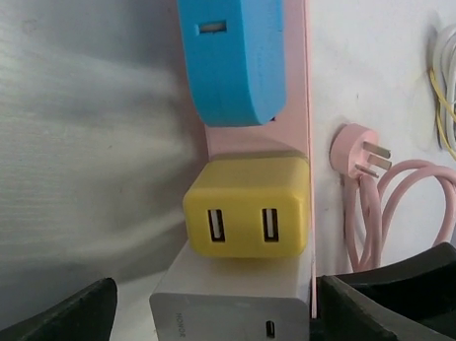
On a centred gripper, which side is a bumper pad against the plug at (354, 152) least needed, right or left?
Left
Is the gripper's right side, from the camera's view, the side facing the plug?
Yes
